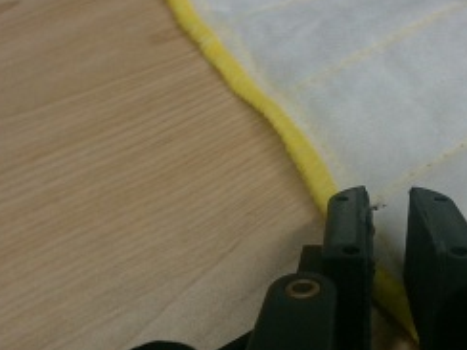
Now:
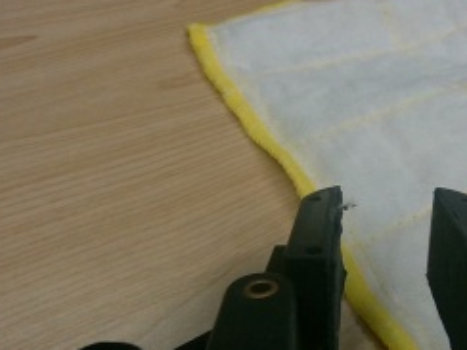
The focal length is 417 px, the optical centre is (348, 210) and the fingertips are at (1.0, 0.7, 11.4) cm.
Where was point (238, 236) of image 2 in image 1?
[246, 202]
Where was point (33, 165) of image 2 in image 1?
[25, 144]
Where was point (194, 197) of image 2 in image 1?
[193, 164]
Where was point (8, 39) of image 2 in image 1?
out of view
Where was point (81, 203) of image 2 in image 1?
[77, 181]
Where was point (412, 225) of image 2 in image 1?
[426, 175]
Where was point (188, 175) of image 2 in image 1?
[184, 138]
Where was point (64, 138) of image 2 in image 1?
[55, 111]
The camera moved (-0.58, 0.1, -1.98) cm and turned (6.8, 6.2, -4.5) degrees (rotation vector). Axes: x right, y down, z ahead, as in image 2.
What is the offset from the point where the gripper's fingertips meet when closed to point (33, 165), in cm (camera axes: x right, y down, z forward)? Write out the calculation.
In image 1: (25, 144)
Lens distortion: small
With the camera's turn undone = (25, 144) rotated by (-6.8, -6.2, 4.5) degrees = (-43, 161)
Disparity in x = -43 - 33 = -76 px
Pixels from centre = -43 - 348 = -391 px
Depth = (focal length * move right - pixels from centre * move ahead) / disparity = (417 * (-0.58) - (-391) * (-1.98)) / (-76) = (-241.86 - 774.18) / (-76) = -1016.04 / (-76) = 13.4 cm
Right of the camera = (x - centre x) * depth / focal length = (33 - 348) * 13.4 / 417 = -10.1 cm
Down from the camera = (y - centre y) * depth / focal length = (165 - 210) * 13.4 / 417 = -1.4 cm
From the fingertips = (right, down, depth) - fingertips = (-10.1, -1.4, 13.4) - (1.0, 0.7, 11.4) = (-11.1, -2.1, 2.0) cm
Between the fingers? no
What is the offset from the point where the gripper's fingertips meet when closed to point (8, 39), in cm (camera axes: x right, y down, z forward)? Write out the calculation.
In image 1: out of view, so can't triangulate
Estimated depth ≈ 17.8 cm
Right of the camera ≈ -14.7 cm
Down from the camera ≈ -7.4 cm
From the fingertips = (right, down, depth) - fingertips = (-14.7, -7.4, 17.8) - (1.0, 0.7, 11.4) = (-15.7, -8.1, 6.4) cm
Between the fingers? no
